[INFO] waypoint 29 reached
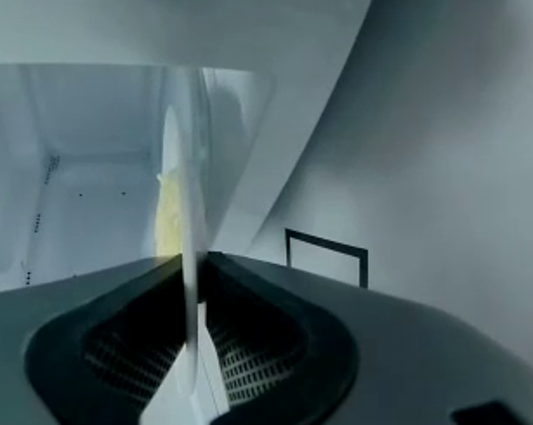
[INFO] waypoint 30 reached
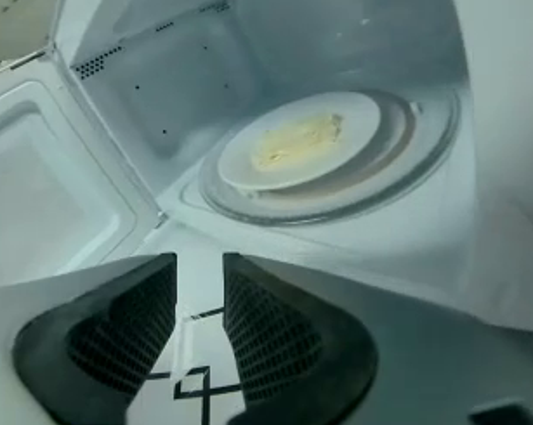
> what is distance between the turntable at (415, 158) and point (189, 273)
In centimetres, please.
20.9
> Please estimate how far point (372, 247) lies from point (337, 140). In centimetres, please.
8.7
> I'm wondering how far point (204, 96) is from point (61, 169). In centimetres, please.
20.1
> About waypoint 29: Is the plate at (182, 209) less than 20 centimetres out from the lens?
yes
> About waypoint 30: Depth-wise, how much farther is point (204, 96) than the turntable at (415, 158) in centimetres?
15.6
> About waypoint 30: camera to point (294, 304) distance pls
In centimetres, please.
8.1
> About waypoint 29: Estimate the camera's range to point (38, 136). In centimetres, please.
27.4
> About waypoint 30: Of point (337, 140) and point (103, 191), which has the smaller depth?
point (337, 140)
